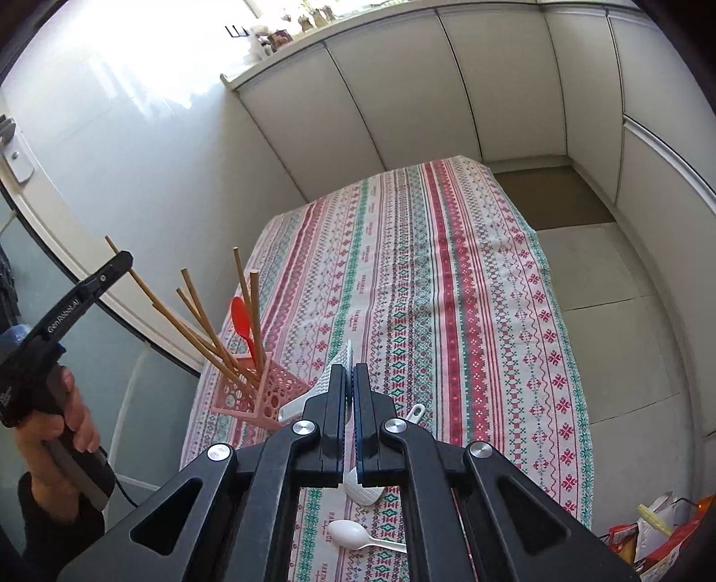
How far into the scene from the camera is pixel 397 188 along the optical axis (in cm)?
57.2

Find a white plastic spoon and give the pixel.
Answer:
(354, 535)

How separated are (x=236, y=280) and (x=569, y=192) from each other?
1.240 m

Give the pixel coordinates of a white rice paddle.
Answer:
(344, 359)

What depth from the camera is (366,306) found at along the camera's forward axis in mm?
414

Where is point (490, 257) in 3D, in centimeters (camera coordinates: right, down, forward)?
(20.9, -6.7, 36.8)

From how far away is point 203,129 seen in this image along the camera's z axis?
2.174ft

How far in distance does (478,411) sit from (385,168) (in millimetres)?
1013

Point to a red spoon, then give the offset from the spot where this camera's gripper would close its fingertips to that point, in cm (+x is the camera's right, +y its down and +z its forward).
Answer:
[242, 323], offset (-11.1, -1.6, 13.6)

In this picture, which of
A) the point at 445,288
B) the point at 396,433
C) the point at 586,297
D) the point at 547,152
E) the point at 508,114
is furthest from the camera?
the point at 547,152

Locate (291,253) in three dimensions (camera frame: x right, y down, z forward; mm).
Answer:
(-126, -107, 587)

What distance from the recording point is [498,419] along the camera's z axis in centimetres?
24.1

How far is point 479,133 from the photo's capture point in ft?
2.647

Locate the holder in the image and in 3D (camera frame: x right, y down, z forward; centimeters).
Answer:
(264,394), at (-9.0, 9.8, 27.0)

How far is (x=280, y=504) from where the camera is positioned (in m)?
0.049

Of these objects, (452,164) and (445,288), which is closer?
(445,288)

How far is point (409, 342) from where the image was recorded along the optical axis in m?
0.344

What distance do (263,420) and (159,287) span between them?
1.562ft

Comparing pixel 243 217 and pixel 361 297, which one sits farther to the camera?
pixel 243 217

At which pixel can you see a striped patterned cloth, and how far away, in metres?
(425,278), 0.398 metres

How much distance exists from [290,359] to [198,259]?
452mm

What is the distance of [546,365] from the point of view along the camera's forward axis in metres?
0.245
